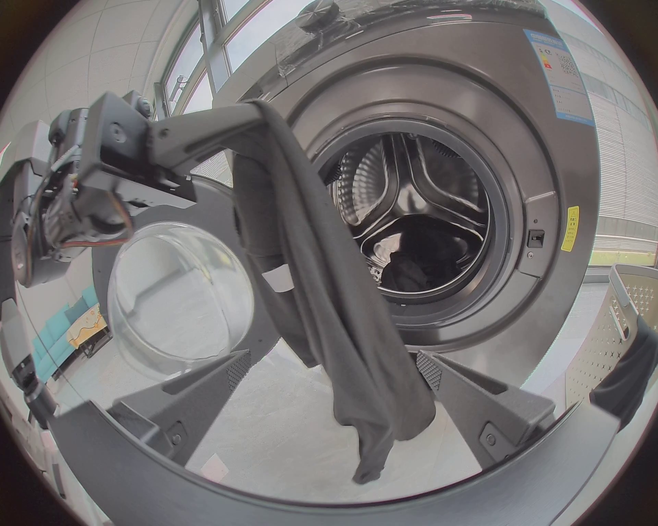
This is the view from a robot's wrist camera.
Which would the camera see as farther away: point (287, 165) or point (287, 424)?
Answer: Looks like point (287, 424).
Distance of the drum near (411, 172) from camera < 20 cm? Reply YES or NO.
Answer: NO.
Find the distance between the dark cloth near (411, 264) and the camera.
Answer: The camera is 44.7 cm from the dark cloth near (411, 264).
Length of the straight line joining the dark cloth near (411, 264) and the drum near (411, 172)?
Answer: Around 23.8 cm, point to point.
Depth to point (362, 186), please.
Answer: I'd say 50.4 cm.
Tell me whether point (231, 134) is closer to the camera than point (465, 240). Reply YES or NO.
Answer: YES.
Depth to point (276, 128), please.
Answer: Approximately 8.4 cm.
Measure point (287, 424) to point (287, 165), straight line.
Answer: The distance is about 63.0 cm.
